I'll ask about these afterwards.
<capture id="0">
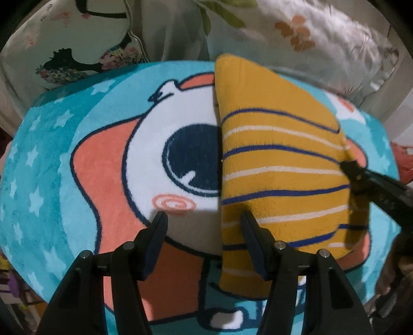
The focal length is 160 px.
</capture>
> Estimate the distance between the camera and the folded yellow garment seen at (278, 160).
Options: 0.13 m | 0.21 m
0.13 m
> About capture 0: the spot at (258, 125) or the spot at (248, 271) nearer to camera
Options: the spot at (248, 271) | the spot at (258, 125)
the spot at (248, 271)
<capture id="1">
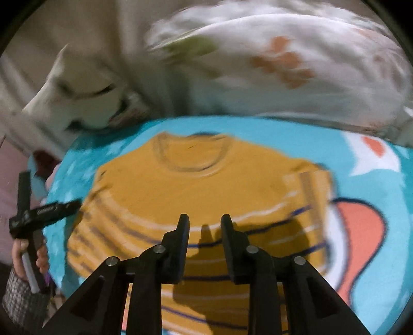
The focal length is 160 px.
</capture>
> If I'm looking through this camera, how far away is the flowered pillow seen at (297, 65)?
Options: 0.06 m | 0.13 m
0.13 m
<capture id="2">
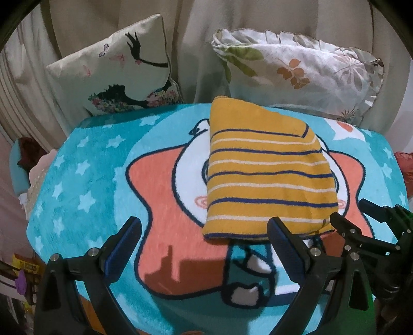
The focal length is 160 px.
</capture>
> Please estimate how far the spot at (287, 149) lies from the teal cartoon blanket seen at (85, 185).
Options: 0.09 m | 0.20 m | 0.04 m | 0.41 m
0.41 m
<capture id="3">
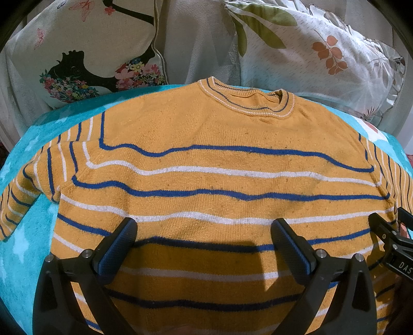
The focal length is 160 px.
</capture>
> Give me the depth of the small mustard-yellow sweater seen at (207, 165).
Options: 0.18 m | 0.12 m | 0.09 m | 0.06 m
0.12 m
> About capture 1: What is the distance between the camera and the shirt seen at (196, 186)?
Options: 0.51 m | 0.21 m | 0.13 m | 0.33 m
0.21 m
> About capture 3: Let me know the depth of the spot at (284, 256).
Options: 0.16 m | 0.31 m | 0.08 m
0.08 m
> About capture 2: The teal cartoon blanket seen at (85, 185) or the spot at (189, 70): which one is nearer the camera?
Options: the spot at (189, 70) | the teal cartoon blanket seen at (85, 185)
the teal cartoon blanket seen at (85, 185)
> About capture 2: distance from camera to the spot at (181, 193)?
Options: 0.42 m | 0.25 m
0.25 m
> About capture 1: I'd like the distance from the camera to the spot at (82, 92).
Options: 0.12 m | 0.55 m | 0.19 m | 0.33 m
0.19 m
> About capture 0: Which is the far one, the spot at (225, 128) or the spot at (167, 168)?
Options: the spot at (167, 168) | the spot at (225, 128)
the spot at (167, 168)
